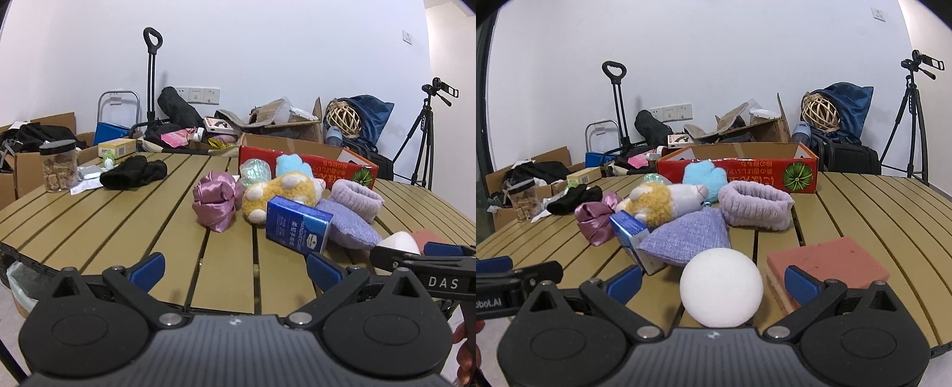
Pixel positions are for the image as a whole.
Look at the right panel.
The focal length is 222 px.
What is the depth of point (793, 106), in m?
1.00
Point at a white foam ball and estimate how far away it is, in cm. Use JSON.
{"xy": [721, 287], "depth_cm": 13.8}
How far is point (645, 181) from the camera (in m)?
0.37
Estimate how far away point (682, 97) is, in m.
1.09
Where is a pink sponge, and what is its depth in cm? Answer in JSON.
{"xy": [830, 265], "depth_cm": 16.7}
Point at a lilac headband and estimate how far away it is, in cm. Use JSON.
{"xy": [755, 208], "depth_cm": 27.8}
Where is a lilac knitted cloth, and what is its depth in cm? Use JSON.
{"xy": [684, 238], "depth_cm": 19.9}
